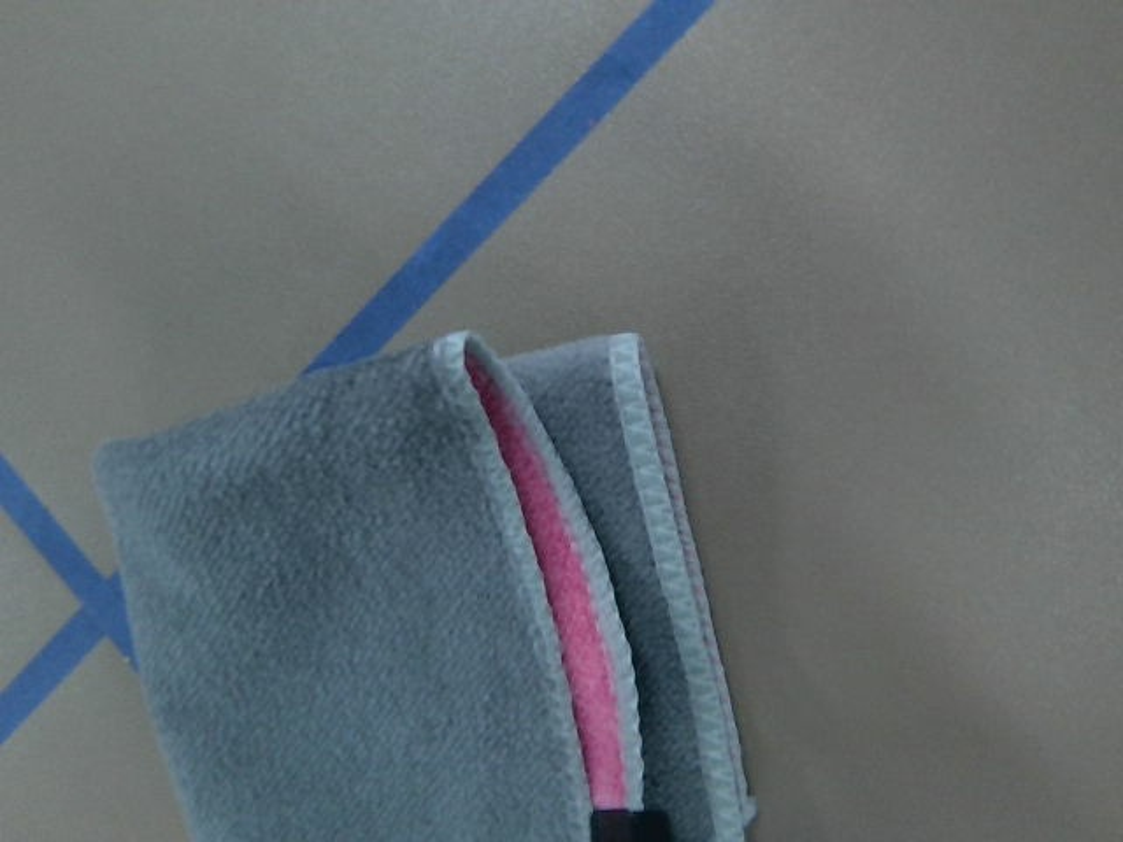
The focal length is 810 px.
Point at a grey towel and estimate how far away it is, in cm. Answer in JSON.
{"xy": [418, 614], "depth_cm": 16.8}
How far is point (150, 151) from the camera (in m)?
0.20
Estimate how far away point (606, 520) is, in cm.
16.7
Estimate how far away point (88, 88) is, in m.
0.20
